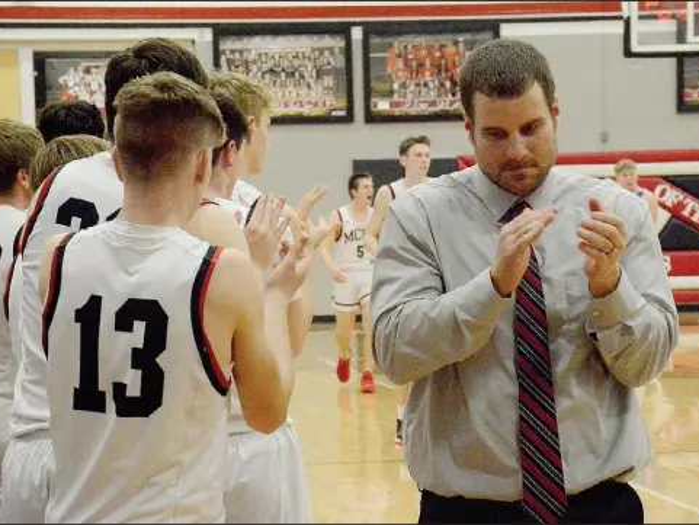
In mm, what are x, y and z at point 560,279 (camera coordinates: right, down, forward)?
(460, 38, 2601)

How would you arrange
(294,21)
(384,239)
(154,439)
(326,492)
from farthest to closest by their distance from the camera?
(294,21) > (326,492) > (384,239) > (154,439)

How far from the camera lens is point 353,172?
15.3 meters

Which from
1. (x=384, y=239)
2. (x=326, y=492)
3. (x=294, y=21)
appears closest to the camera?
(x=384, y=239)

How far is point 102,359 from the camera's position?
2233 mm

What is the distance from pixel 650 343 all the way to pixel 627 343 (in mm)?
67

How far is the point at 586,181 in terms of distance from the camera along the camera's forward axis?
2736 millimetres

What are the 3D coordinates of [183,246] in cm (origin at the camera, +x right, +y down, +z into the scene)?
(-31, -3, 223)

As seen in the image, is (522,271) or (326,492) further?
(326,492)

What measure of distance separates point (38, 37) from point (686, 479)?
10.8 meters

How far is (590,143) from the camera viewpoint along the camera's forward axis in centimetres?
1553

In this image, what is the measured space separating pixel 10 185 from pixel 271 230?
71.8 inches

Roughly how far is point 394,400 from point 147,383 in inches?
309

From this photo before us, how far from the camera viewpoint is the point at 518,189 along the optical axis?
267 cm

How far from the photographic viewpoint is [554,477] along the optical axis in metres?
2.52

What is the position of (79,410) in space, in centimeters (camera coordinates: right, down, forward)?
(-51, 28, 225)

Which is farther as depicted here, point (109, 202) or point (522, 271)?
point (109, 202)

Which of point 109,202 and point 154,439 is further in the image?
point 109,202

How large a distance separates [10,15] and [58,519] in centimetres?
1351

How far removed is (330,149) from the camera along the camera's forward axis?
15398mm

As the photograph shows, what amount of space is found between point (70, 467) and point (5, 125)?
6.49 feet

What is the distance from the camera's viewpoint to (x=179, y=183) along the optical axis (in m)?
2.27

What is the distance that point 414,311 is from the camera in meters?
2.56
